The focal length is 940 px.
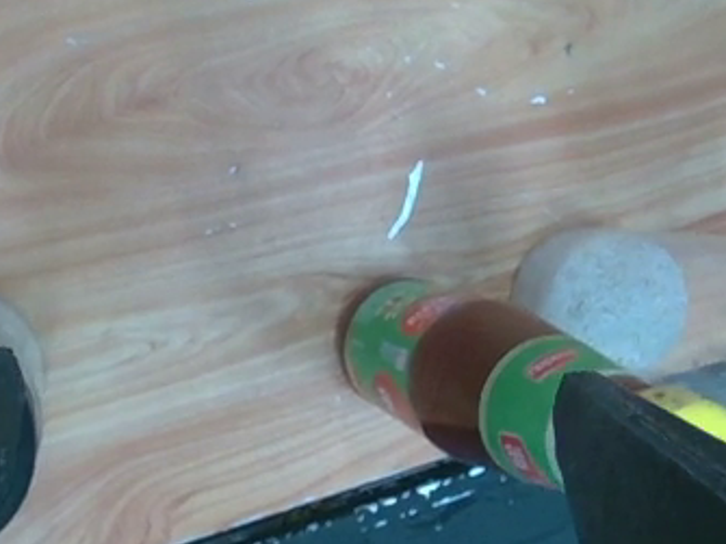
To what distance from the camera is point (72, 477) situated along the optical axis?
35.2 cm

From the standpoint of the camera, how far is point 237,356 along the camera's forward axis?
0.369 meters

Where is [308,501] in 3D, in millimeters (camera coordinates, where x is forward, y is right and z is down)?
(387, -23, 95)

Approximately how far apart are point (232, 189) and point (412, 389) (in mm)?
114

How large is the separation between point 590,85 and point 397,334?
0.158m

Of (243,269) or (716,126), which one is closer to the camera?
(243,269)

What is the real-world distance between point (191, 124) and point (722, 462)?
0.925 ft

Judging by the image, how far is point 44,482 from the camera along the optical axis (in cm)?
34.9

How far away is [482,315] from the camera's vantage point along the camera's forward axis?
290 millimetres

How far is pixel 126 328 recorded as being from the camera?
13.93 inches

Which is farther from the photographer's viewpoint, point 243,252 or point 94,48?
point 243,252

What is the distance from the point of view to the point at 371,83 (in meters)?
0.376

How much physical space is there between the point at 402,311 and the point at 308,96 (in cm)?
9.7

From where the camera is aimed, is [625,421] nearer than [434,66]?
Yes

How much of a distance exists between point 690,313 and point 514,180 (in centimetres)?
10.5

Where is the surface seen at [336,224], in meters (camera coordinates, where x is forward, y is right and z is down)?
(0.377, -0.011, -0.019)

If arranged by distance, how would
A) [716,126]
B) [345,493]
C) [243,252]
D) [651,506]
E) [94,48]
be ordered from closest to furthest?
[651,506]
[94,48]
[243,252]
[345,493]
[716,126]

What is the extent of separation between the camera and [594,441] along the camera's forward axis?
0.133 metres

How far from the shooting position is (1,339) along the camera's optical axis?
1.057 ft

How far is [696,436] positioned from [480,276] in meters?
0.286

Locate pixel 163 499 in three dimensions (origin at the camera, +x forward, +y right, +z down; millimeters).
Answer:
(364, -79, 90)

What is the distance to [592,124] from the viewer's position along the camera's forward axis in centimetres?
41.0

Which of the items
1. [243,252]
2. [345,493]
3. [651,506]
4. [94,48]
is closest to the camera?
[651,506]
